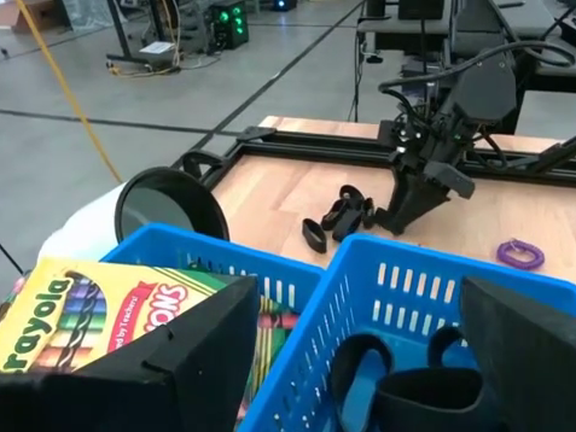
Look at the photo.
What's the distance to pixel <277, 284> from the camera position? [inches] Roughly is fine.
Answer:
8
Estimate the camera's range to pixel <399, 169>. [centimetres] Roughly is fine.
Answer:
52
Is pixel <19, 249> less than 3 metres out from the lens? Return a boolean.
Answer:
true
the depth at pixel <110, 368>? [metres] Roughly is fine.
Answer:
0.06
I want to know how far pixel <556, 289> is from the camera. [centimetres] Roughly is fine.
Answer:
16
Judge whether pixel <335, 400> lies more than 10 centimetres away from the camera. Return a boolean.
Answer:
true
